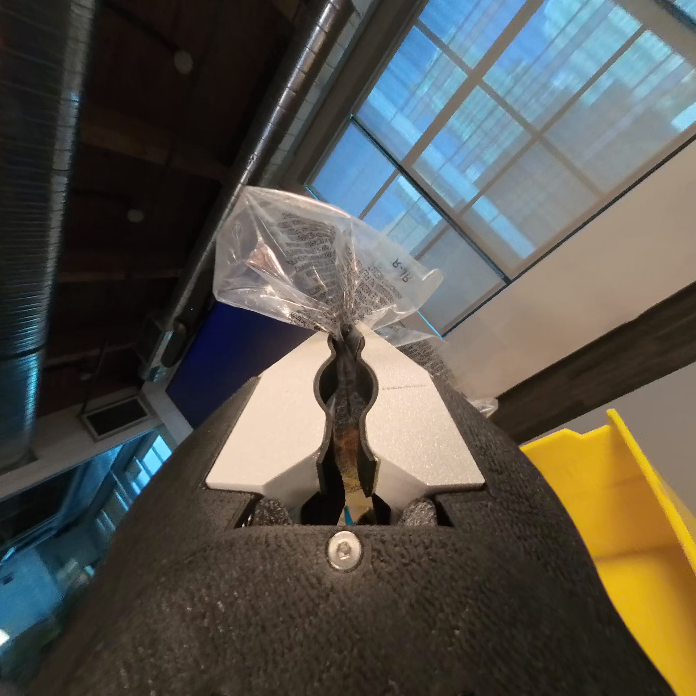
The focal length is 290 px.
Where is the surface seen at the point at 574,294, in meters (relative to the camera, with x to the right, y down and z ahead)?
(1.662, -0.392, 2.141)

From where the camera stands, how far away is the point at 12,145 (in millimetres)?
1321

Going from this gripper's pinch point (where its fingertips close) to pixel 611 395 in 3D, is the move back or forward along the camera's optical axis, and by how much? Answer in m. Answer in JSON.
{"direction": "forward", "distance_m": 1.412}

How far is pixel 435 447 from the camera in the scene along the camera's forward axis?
72 millimetres

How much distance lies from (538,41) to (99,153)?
3194 millimetres

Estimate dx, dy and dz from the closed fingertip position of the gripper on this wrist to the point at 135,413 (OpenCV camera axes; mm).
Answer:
(-3172, 991, 4211)

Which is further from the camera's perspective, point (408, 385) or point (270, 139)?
point (270, 139)

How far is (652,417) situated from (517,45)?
2910 mm

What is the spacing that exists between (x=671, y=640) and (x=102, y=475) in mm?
6724

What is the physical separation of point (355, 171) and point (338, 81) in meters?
0.687

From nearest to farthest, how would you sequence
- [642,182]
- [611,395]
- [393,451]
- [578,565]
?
1. [578,565]
2. [393,451]
3. [611,395]
4. [642,182]

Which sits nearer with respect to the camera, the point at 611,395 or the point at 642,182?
the point at 611,395

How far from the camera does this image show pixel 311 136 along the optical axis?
2.750 meters

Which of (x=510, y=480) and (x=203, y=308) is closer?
(x=510, y=480)

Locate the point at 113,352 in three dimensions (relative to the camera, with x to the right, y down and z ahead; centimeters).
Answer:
(-308.9, 6.4, 384.8)

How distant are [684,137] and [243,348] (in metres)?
2.981

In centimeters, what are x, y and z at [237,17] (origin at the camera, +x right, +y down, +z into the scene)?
(-75.6, -227.0, 200.6)

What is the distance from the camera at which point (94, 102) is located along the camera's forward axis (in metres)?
1.902

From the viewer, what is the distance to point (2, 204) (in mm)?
1461

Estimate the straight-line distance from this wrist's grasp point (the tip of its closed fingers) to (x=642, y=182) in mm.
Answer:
2741

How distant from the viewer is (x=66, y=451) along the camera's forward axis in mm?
3637

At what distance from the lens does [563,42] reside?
6.346ft

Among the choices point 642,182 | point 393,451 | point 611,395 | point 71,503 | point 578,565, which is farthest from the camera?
point 71,503

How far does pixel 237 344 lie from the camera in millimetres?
1788

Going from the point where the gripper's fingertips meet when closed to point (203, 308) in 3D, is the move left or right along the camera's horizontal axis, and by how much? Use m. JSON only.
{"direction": "left", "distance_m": 0.865}

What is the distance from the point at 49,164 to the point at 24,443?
3.155 metres

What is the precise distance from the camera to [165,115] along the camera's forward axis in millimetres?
2217
